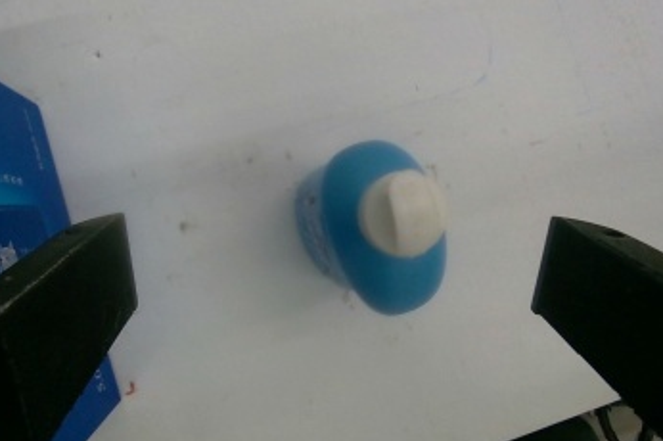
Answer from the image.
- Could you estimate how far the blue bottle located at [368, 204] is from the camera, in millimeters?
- ~157 millimeters.
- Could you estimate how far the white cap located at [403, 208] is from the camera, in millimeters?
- ~149 millimeters.
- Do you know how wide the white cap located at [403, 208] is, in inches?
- ~1.2 inches.
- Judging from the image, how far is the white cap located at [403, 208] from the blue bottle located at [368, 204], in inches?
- ~0.5 inches.
